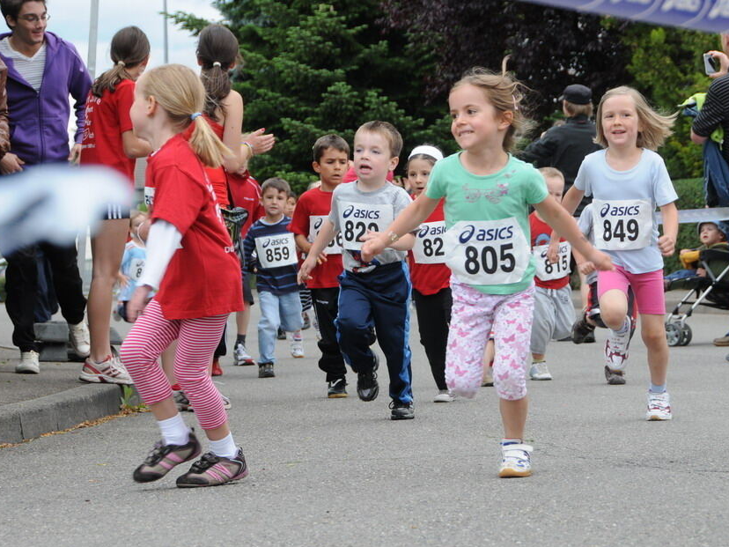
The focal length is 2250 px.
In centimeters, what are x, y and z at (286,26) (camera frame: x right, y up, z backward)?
(-203, 641, -5864)

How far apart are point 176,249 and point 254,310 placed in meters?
27.5

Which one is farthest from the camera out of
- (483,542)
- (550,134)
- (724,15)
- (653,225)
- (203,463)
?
(550,134)

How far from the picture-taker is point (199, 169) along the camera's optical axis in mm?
8630

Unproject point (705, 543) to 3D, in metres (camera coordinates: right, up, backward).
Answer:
(0.97, -0.77, -6.39)

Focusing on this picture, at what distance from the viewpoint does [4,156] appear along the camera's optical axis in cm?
1259

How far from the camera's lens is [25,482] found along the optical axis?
28.8 feet

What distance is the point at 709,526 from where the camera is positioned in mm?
6735

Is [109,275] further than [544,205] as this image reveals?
Yes

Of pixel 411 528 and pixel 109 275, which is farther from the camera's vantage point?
pixel 109 275

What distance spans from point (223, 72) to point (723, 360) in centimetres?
552

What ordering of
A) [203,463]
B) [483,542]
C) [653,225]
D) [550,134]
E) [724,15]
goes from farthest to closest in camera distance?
[550,134] → [653,225] → [203,463] → [483,542] → [724,15]

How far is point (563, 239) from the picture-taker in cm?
922

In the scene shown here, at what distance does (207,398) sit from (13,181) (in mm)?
4410

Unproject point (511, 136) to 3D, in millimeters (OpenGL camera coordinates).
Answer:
(605, 563, -9290)

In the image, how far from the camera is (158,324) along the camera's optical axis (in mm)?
8712

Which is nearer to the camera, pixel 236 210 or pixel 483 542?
pixel 483 542

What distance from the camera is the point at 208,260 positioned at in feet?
28.4

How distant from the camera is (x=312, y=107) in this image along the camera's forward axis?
5520cm

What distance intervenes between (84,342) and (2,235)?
2285mm

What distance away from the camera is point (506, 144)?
9.28 meters

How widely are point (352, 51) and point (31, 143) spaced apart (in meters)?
44.1

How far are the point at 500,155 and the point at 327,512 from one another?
2.28 m
